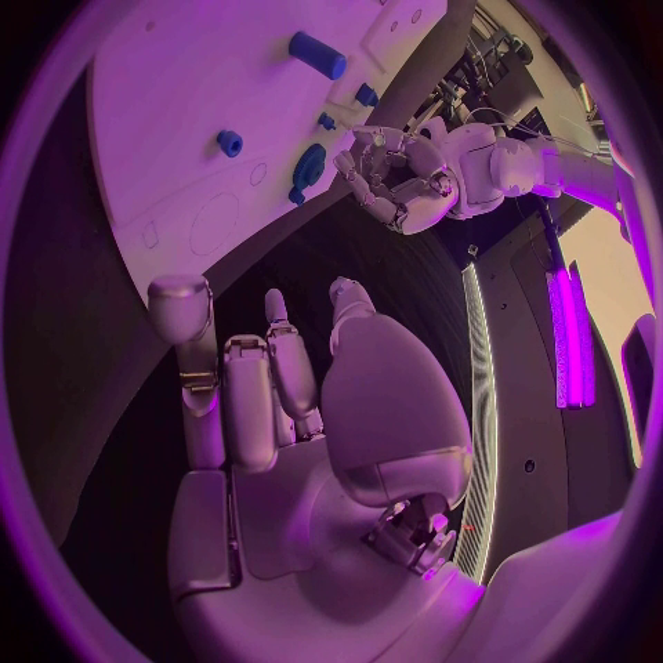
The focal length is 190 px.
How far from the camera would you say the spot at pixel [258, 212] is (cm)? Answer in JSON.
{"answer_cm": 22.0}
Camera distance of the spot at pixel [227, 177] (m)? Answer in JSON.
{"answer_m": 0.128}
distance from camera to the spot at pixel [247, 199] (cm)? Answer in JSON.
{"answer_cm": 17.9}
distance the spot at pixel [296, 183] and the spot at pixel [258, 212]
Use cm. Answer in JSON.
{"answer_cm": 6.4}
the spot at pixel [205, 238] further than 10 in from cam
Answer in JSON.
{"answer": false}
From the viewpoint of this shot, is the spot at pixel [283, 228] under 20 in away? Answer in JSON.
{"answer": true}
